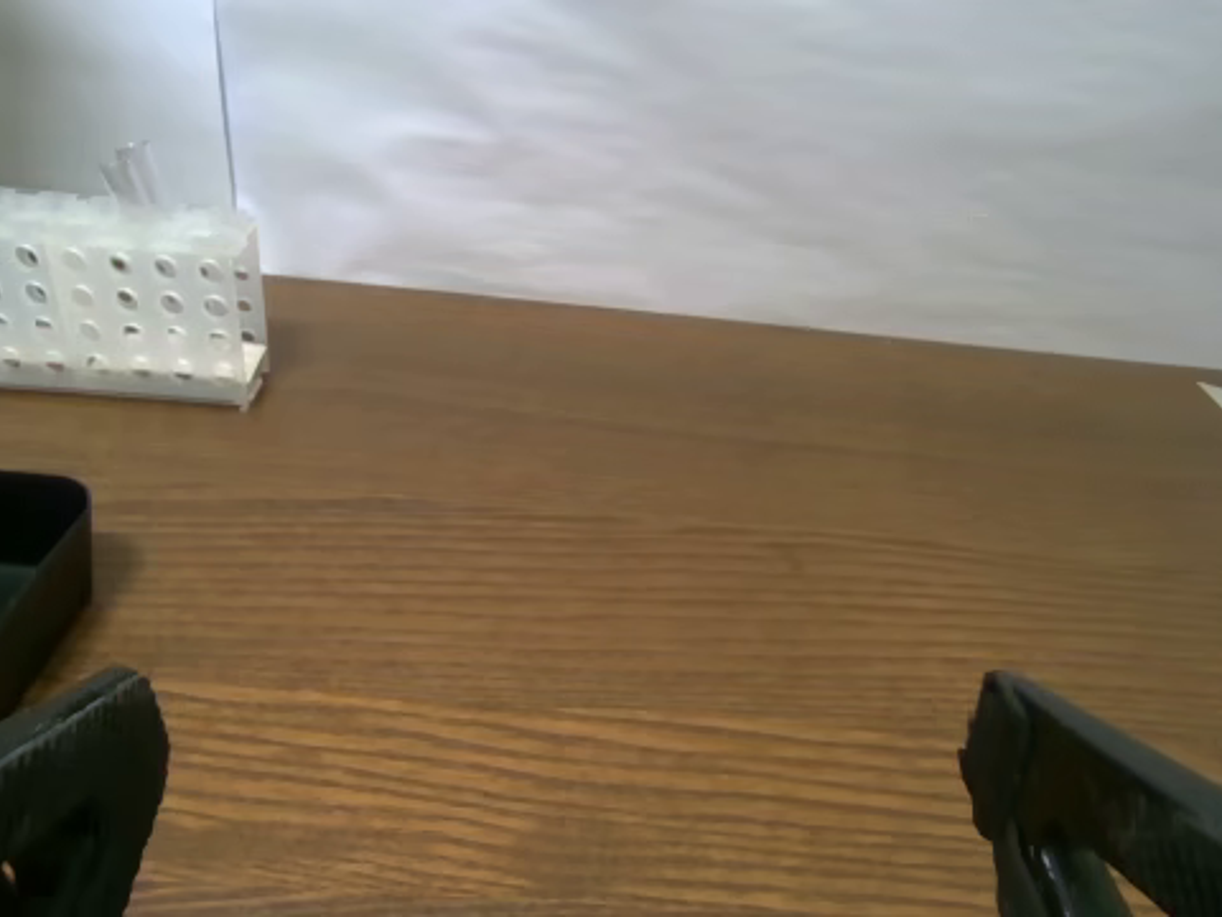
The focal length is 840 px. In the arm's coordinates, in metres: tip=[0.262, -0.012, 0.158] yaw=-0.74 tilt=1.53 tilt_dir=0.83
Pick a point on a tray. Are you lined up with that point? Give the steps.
Tray: at (52, 566)
Spot straight below the gripper: below the picture
Gap right in the picture ≈ -0.170 m
Gap up in the picture ≈ 0.156 m
Picture right, in the arm's axes = (cos(yaw), sin(yaw)) = (cos(-0.74), sin(-0.74)) = (0.738, -0.674)
Picture up, in the arm's axes = (-sin(yaw), cos(yaw)) = (0.674, 0.738)
Move = gap right × picture right + gap up × picture up = -0.170 × (0.738, -0.674) + 0.156 × (0.674, 0.738) = (-0.020, 0.230) m
Target = tip + move = (0.262, -0.012) + (-0.020, 0.230) = (0.242, 0.218) m
Distance to move = √((-0.020)² + 0.230²) = 0.231 m
Lined up (within 0.02 m)? 0.231 ≥ 0.02, so no
